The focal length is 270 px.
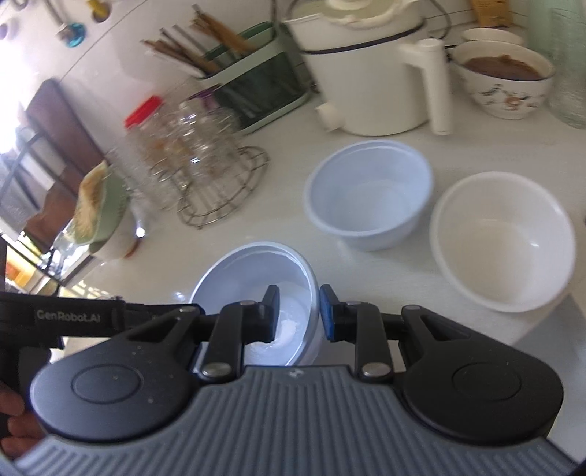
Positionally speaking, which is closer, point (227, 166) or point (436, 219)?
point (436, 219)

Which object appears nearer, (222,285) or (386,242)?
(222,285)

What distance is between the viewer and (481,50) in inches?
10.64

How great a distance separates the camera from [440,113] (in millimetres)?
246

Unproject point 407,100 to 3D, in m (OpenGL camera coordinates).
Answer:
(0.130, 0.149, -0.280)

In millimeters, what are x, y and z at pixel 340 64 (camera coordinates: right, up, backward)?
(47, 179, -259)

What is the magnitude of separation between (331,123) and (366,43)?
5.14 inches

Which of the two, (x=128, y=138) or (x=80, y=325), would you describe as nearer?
(x=80, y=325)

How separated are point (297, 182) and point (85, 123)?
51.9cm

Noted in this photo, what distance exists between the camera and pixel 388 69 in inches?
9.72

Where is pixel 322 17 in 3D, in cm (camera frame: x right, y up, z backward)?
(2.5, 21.3, -21.5)

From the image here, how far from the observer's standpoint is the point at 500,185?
177mm

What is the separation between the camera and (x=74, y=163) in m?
0.418

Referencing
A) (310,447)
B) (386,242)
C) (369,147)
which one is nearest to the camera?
(310,447)

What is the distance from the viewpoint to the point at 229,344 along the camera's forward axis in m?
0.068

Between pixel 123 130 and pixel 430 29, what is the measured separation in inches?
30.49

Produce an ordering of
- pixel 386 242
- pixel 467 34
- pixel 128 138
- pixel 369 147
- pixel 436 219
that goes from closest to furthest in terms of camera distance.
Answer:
pixel 436 219 < pixel 386 242 < pixel 369 147 < pixel 467 34 < pixel 128 138

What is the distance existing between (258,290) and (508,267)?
209 mm

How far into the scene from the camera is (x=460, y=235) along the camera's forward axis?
204 mm

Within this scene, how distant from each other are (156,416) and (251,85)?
484mm

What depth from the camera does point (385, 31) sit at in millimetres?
214

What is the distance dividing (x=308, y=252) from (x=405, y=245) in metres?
0.097

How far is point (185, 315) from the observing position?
3.32 inches
